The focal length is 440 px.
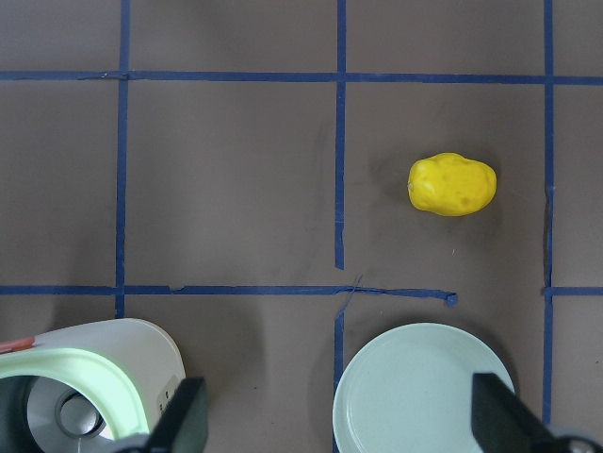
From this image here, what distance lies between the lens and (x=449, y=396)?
0.488 m

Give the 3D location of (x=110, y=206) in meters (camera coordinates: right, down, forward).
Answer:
(-0.215, -0.023, 0.489)

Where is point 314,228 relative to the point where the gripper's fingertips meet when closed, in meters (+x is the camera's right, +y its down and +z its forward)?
(0.000, -0.055, 0.333)

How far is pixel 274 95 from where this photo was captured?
1.616ft

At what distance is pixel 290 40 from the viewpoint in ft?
1.617

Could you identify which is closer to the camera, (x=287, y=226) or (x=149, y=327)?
(x=149, y=327)

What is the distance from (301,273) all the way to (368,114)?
0.194 m

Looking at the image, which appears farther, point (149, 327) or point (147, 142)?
point (147, 142)

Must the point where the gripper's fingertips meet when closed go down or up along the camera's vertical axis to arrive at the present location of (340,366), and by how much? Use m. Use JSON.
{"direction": "down", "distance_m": 0.100}

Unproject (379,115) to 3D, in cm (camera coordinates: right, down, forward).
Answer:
(8.5, -12.5, 49.4)

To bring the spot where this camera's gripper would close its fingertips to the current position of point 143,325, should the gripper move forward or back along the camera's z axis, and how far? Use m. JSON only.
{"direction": "forward", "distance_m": 0.285}

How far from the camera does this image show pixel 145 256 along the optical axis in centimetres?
49.1

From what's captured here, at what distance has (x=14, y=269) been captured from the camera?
0.488 meters

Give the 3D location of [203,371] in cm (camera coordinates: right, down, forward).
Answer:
(-11.3, 16.2, 49.1)

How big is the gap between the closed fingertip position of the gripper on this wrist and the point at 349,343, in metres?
0.345

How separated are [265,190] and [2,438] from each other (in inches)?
13.74

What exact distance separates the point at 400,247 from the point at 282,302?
0.483 ft

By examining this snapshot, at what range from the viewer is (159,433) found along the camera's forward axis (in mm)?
113

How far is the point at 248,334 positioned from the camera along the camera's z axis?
0.492 meters

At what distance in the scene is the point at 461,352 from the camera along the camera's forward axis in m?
0.482

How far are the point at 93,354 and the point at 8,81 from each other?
347 millimetres

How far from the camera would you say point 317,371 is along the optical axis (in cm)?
49.3

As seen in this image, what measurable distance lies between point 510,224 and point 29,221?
1.771 feet

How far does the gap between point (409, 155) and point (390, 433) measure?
31.1cm
